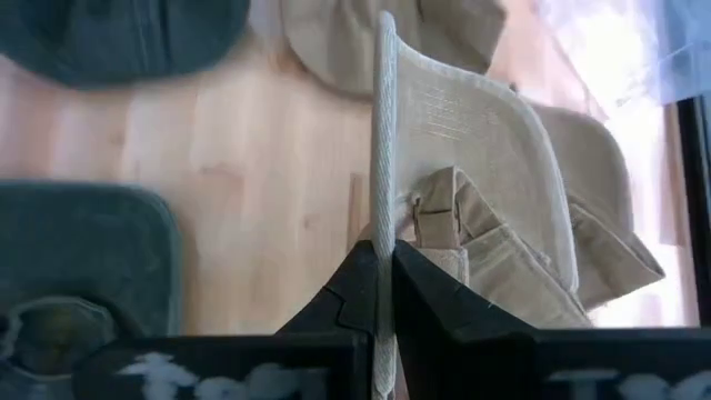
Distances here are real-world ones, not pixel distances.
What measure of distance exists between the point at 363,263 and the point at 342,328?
0.028 m

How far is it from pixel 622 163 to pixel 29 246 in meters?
0.518

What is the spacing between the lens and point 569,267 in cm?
16.4

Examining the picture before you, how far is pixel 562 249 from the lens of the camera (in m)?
0.166

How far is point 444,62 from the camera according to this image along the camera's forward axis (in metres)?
0.336

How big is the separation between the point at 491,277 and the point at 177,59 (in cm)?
26.2

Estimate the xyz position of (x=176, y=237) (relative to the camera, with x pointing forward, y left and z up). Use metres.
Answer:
(0.267, 0.132, -0.028)

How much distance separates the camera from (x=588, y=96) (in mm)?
402

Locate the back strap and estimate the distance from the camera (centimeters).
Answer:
(438, 217), 15.2 centimeters

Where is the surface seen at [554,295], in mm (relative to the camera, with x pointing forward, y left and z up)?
(153, -86, -41)

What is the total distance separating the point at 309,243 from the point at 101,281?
0.147 meters

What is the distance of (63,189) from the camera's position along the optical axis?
0.252 m

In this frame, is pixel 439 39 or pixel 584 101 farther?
pixel 584 101

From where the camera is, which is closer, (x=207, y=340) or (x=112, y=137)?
(x=207, y=340)

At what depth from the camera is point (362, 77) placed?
30.7cm

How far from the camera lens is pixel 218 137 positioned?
0.290 m

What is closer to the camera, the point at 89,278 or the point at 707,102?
the point at 89,278

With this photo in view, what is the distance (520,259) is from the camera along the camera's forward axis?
15.6cm
